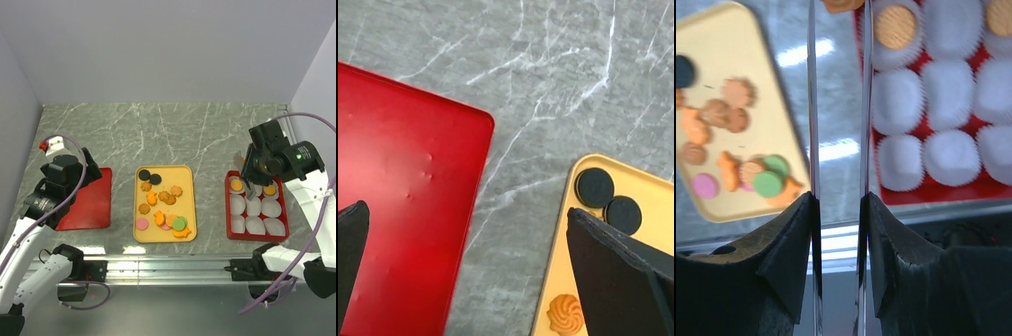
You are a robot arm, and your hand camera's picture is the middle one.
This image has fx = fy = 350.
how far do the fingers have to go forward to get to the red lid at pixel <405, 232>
8.8cm

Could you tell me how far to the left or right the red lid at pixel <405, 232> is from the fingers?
left 6.8cm

